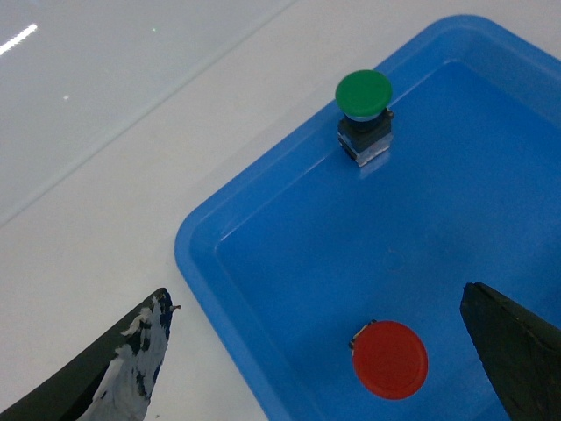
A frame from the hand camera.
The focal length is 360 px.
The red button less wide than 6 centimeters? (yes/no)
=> Yes
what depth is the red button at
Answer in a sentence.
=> The camera depth at the red button is 18.1 centimeters.
